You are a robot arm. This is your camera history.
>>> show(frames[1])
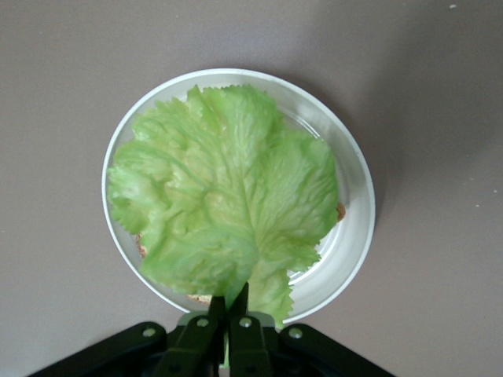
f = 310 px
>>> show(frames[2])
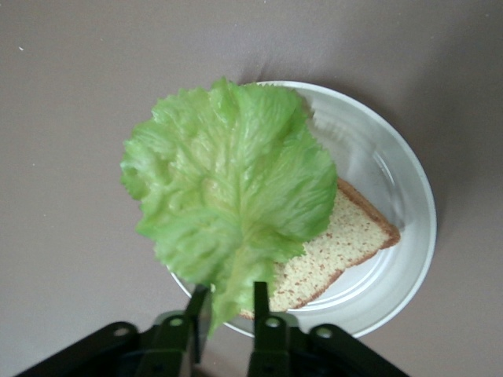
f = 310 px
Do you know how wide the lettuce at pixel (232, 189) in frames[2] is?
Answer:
roughly 100 mm
